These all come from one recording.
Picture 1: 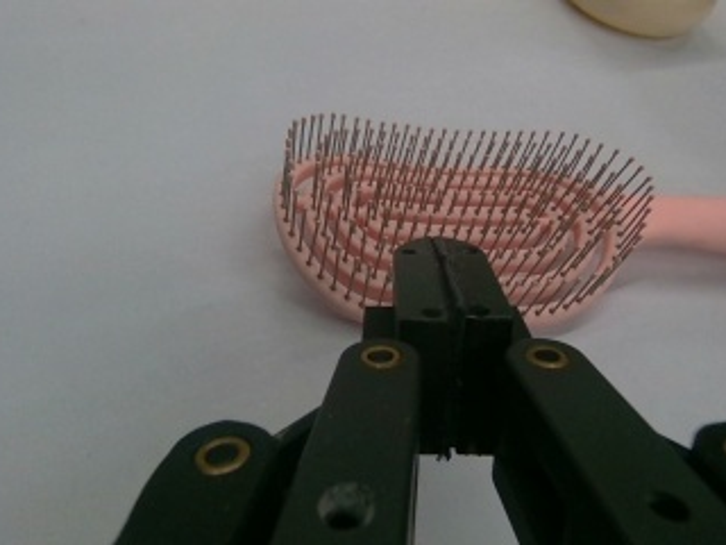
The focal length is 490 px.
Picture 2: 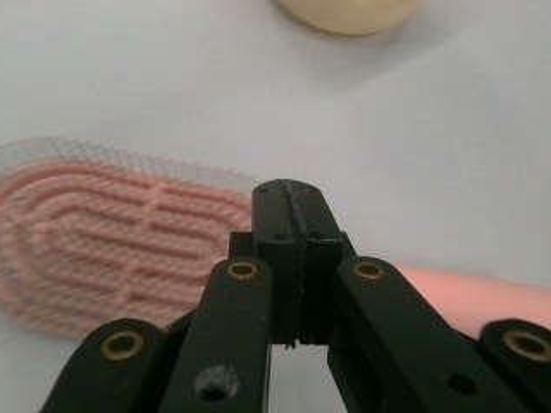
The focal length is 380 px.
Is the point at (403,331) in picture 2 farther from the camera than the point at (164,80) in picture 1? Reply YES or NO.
NO
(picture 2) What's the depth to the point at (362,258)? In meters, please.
0.082 metres
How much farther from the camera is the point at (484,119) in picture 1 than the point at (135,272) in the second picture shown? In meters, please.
0.080 metres
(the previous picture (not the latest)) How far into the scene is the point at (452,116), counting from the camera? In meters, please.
0.229 metres
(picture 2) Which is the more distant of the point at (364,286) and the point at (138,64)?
the point at (138,64)
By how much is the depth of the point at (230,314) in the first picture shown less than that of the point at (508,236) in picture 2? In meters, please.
0.040 metres
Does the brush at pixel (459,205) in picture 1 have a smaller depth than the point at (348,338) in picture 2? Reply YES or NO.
NO
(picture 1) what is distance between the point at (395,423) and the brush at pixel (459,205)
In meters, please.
0.138 metres
